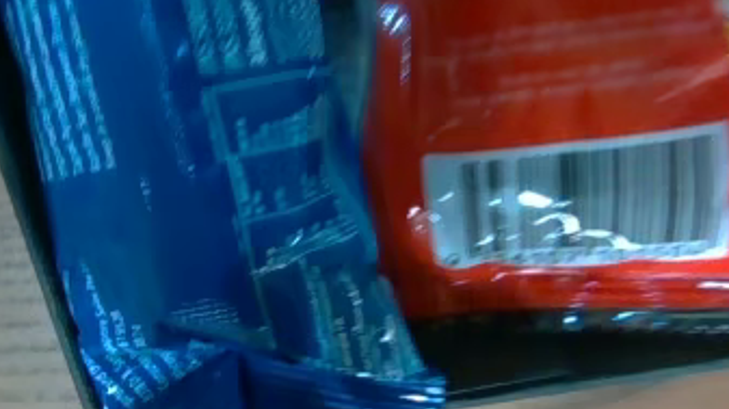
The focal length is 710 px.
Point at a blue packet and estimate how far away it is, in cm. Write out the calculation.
Location: (156, 239)
Edge pixels: (47, 186), (341, 107)
Size in pixels = √((341 − 47)² + (186 − 107)²) = 304 px
Actual size ≈ 4.0 cm
Depth = focal length × actual size / size in pixels = 710 × 4.0 / 304 = 9.3 cm
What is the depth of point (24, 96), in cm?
8.9
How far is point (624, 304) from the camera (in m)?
0.107
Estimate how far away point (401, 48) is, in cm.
9.8
